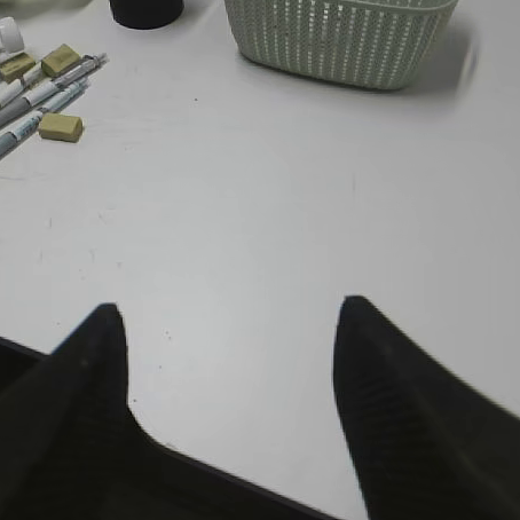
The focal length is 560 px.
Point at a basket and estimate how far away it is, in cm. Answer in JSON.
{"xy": [361, 28], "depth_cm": 45.9}
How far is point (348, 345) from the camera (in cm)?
10.8
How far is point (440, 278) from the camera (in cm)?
39.3
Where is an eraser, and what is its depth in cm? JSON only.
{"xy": [55, 127], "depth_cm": 48.6}
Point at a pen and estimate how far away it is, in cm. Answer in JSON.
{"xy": [14, 136], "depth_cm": 48.7}
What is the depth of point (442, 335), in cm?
36.7
